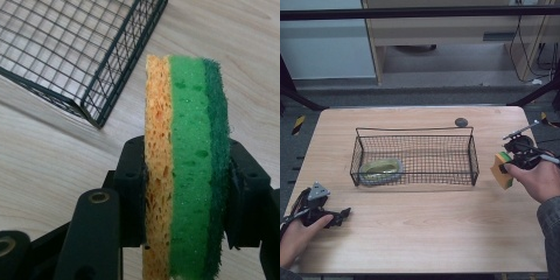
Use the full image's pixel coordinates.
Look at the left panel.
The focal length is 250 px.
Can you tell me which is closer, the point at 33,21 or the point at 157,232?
the point at 157,232

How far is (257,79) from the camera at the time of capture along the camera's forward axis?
233 mm

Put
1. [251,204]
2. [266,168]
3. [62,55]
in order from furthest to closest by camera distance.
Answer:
1. [62,55]
2. [266,168]
3. [251,204]

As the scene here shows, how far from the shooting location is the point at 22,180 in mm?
226

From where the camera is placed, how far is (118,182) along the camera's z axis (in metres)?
0.076

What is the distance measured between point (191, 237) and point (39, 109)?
0.199 meters

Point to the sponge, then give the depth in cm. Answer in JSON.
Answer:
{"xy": [187, 163], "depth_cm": 7.6}

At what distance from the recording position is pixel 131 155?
90 mm

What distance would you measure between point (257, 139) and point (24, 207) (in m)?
0.212

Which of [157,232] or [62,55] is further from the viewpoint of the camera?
[62,55]

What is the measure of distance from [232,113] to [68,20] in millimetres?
180

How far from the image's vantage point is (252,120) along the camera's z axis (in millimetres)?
227

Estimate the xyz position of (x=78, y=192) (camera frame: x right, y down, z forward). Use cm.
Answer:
(-5.2, 4.6, 22.3)

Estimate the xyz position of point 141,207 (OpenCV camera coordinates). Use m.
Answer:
(0.001, 0.021, 0.079)

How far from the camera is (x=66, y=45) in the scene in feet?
0.793

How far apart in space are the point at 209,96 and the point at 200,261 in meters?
0.053

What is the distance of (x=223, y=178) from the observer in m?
0.079

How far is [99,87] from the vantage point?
0.771ft
